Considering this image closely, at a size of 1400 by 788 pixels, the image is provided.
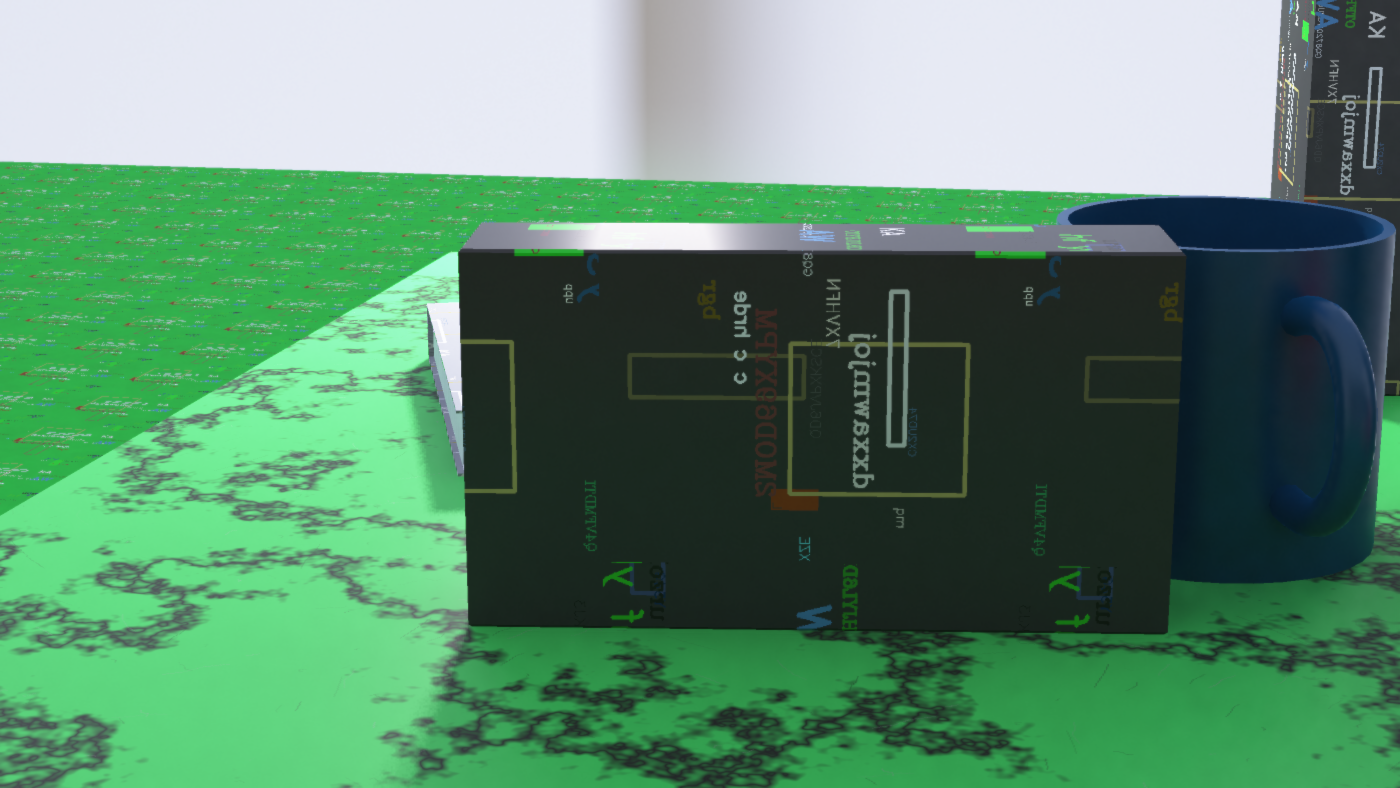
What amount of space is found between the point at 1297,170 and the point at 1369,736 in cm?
34.2

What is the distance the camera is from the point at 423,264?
4388 mm

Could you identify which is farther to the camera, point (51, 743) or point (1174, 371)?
point (1174, 371)

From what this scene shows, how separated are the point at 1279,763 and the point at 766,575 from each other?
0.136 m

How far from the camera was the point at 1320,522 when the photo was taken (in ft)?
1.880

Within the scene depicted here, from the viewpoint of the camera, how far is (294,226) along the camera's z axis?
4803 mm

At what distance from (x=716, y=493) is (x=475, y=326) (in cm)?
7.1

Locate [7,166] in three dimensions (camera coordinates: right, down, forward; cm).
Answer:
(-170.3, -55.9, 565.2)

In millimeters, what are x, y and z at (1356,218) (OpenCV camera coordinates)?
(182, -49, 637)

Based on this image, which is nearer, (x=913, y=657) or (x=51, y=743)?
(x=51, y=743)

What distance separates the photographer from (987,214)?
4924 millimetres

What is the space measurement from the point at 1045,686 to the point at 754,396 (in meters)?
0.097

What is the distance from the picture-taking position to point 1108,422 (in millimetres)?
551

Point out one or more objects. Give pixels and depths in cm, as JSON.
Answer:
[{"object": "mug", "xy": [1273, 381], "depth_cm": 58.9}]

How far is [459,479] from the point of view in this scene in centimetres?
69.9

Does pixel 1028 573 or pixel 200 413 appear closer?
pixel 1028 573

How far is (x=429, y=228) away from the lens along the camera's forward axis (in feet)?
15.667

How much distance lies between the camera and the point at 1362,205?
782 mm
